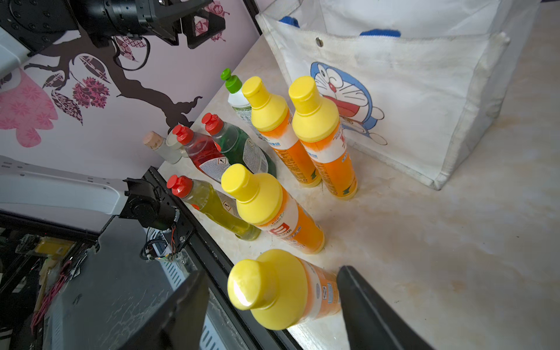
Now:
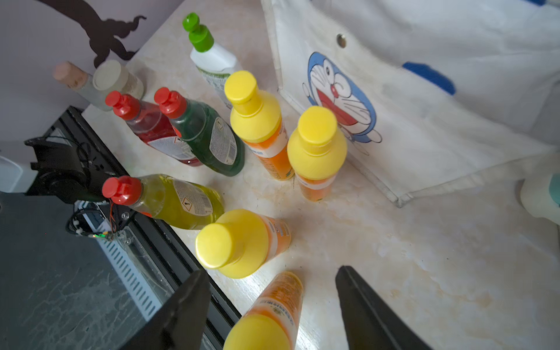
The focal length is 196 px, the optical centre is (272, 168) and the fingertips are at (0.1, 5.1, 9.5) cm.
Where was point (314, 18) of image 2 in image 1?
[300, 37]
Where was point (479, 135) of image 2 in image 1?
[436, 59]
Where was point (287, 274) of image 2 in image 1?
[325, 273]
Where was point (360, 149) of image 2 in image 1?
[377, 140]
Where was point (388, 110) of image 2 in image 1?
[371, 79]
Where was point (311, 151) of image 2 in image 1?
[302, 111]
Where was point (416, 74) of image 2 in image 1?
[369, 35]
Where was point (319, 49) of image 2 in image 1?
[311, 59]
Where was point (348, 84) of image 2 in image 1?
[337, 73]
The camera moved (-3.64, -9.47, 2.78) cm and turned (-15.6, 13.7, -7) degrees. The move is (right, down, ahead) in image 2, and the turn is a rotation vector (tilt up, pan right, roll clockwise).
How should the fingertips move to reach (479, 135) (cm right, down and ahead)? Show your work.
Match in image 1: (436, 59)
Lens distortion: small
With the camera's turn undone = (436, 59) rotated by (15.6, -13.7, 7) degrees = (404, 24)
Shift in y = 24 - 135 = -111 px
Pixels from centre = 24 - 168 = -144 px
Depth = (focal length · move down - pixels from centre · move ahead) / shift = (196 · (-9.47) - (-144) · 2.78) / (-111) = (-1856.12 - (-400.32)) / (-111) = -1455.8 / (-111) = 13.1 cm
Right of the camera = (x - centre x) · depth / focal length = (479 - 272) · 13.1 / 196 = 13.8 cm
Down from the camera = (y - centre y) · depth / focal length = (135 - 168) · 13.1 / 196 = -2.2 cm
Offset = (right, down, depth) - fingertips = (13.8, -2.2, 13.1) - (0.1, 5.1, 9.5) = (13.7, -7.3, 3.6) cm
Would closing now pinch that exact spot? no
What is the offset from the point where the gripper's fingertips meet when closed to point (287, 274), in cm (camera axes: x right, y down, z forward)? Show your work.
Match in image 1: (325, 273)
Lens distortion: small
With the camera's turn undone = (325, 273) rotated by (15.6, -13.7, 7) degrees = (266, 212)
Shift in y = 212 - 274 = -62 px
Pixels from centre = 212 - 168 = 44 px
Depth = (focal length · move down - pixels from centre · move ahead) / shift = (196 · (-9.47) - 44 · 2.78) / (-62) = (-1856.12 - 122.32) / (-62) = -1978.44 / (-62) = 31.9 cm
Right of the camera ≈ 2.3 cm
Down from the camera ≈ 16.0 cm
Offset = (right, down, depth) - fingertips = (2.3, 16.0, 31.9) - (0.1, 5.1, 9.5) = (2.2, 10.9, 22.4) cm
Would closing now pinch that exact spot? no
